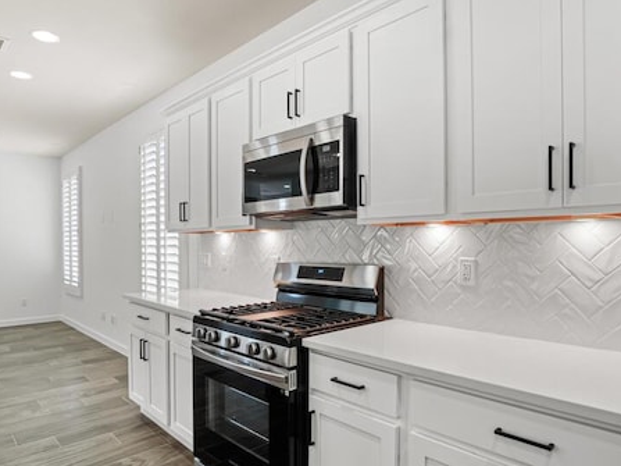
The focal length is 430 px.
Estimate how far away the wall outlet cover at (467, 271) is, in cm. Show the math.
Endpoints: (467, 257), (467, 286)
True size ≈ 13.5 cm
Apparent size = 286 - 257 = 29 px
Distance from the camera = focal length × true size / apparent size = 430 × 13.5 / 29 = 200.2 cm
